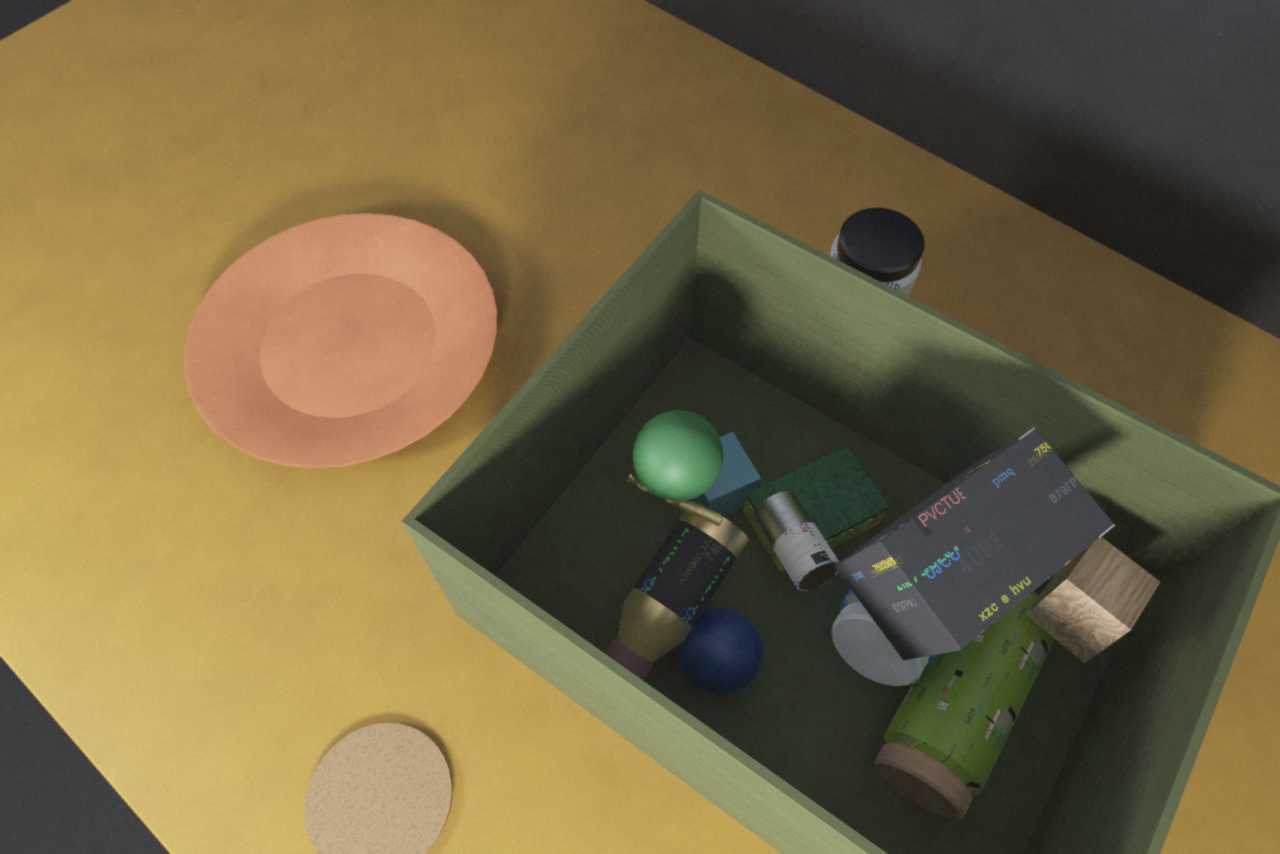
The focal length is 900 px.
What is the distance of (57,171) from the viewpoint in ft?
2.804

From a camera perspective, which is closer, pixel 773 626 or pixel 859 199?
pixel 773 626

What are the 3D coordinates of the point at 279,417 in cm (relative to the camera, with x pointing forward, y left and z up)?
(71.4, 28.6, 0.8)

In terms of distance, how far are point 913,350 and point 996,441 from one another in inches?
3.53

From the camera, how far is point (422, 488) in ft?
2.273

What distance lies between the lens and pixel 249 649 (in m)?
0.632

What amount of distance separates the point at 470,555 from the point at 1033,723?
0.394 meters

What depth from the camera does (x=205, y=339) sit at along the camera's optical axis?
2.425 feet

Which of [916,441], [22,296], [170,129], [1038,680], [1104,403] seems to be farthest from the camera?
[170,129]

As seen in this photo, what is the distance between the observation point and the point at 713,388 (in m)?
0.733

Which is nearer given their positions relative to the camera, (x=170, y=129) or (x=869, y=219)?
(x=869, y=219)

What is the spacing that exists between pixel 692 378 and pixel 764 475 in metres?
0.103

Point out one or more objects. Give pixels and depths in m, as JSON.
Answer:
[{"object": "plate", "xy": [340, 340], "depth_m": 0.755}, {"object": "sponge", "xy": [826, 498], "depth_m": 0.651}]

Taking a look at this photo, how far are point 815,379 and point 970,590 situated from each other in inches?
10.13

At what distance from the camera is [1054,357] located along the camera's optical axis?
752 mm

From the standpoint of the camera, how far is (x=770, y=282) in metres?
0.636

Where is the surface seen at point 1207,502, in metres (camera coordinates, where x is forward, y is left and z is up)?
(0.542, -0.342, -0.046)

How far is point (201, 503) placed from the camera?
2.253ft
